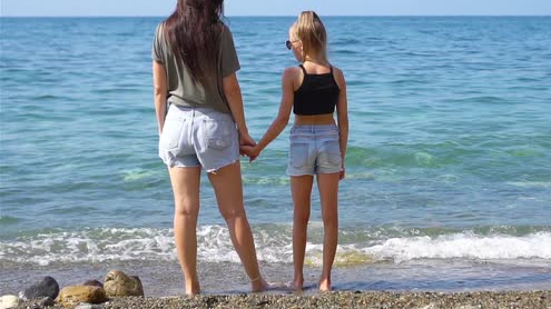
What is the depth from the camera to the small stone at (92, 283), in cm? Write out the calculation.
Edge pixels: (82, 282), (102, 285)
Real span across the line of sight ≈ 13.5 cm
Span in pixels = sqrt((102 - 82)^2 + (285 - 282)^2) = 20 px
Focal length ≈ 810 px
Distance = focal length * real span / span in pixels = 810 * 13.5 / 20 = 546.8 cm
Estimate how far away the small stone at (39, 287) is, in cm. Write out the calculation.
Edge pixels: (22, 298), (55, 279)
Real span across the line of sight ≈ 25.5 cm
Span in pixels = sqrt((55 - 22)^2 + (298 - 279)^2) = 38 px
Distance = focal length * real span / span in pixels = 810 * 25.5 / 38 = 543.6 cm
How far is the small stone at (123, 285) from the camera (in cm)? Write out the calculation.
Edge pixels: (103, 284), (142, 284)
Real span across the line of sight ≈ 26.5 cm
Span in pixels = 142 - 103 = 39 px
Distance = focal length * real span / span in pixels = 810 * 26.5 / 39 = 550.4 cm
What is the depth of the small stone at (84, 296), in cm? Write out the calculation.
Edge pixels: (56, 298), (105, 292)
Real span across the line of sight ≈ 31.1 cm
Span in pixels = sqrt((105 - 56)^2 + (298 - 292)^2) = 49 px
Distance = focal length * real span / span in pixels = 810 * 31.1 / 49 = 514.1 cm
